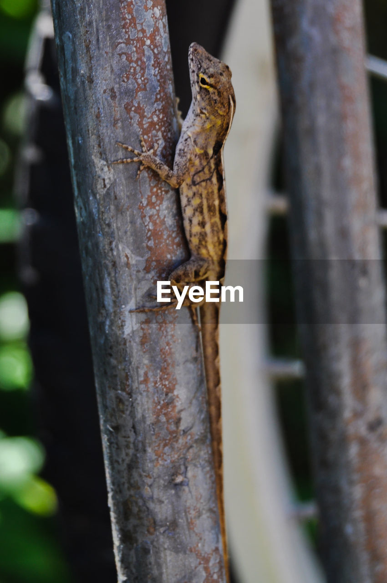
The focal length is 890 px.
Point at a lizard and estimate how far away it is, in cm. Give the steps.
Location: (203, 218)
Endpoints: (195, 43), (228, 577)
Apparent size = sqrt((228 - 195)**2 + (577 - 43)**2) = 535 px
Real size ~ 13.5 cm
Distance from the camera = focal length * real size / apparent size = 890 * 13.5 / 535 = 22.5 cm
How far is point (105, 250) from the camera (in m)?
0.176
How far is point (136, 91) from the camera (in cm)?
17.4
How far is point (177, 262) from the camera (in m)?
0.183
